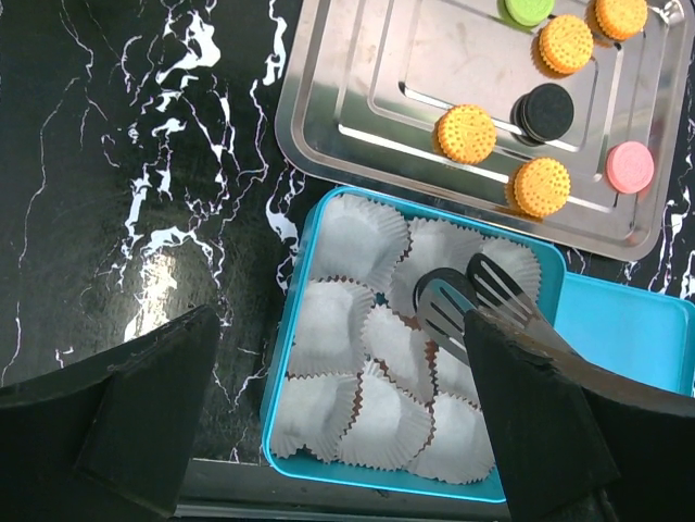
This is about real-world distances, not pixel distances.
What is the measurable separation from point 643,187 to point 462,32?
213 mm

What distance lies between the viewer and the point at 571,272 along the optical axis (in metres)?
0.367

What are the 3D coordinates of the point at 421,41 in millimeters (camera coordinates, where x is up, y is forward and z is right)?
(178, 336, 58)

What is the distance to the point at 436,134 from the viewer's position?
33.8cm

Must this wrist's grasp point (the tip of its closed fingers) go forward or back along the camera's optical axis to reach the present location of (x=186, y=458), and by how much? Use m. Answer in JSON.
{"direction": "back", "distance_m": 0.030}

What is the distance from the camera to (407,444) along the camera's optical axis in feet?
0.993

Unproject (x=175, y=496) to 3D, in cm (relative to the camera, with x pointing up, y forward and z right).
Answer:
(-6.2, 11.3, -4.7)

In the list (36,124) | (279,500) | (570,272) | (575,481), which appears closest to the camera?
(575,481)

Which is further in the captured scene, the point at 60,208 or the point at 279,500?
the point at 279,500

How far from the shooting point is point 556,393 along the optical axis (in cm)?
8.8

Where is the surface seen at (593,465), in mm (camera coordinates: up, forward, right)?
(-36, 75, 44)

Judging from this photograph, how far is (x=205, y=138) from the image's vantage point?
0.983 feet

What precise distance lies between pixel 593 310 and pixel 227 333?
0.310 m

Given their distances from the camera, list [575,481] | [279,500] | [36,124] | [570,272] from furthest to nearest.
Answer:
[570,272] > [279,500] > [36,124] > [575,481]

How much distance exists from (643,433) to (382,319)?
238 mm

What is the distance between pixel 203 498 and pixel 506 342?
0.285 meters

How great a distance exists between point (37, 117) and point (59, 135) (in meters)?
0.016

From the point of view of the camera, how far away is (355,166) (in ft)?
1.053

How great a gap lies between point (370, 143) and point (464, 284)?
0.128 metres

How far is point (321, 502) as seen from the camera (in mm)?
326

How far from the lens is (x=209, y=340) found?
0.453 ft

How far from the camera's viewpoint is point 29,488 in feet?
0.205

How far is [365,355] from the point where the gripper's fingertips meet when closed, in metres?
0.154

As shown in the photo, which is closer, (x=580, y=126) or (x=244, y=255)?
(x=244, y=255)

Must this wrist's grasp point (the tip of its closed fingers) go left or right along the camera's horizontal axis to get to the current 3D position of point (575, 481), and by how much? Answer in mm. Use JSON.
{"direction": "right", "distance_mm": 45}

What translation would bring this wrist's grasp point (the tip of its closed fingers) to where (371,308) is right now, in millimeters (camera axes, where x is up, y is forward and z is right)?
(-11, 149, 18)

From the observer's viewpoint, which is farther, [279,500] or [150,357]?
[279,500]
